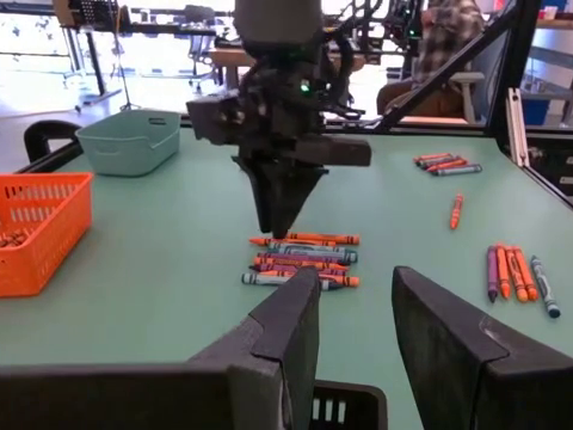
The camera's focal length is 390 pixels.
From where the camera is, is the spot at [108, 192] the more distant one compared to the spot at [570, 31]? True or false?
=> False
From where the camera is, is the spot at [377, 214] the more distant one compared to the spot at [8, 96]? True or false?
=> False
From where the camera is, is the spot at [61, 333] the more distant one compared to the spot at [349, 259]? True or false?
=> False
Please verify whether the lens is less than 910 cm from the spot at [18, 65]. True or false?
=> True
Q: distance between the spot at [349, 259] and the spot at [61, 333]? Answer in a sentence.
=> In the real scene, the spot at [349, 259] and the spot at [61, 333] are separated by 26.3 cm, point to point.
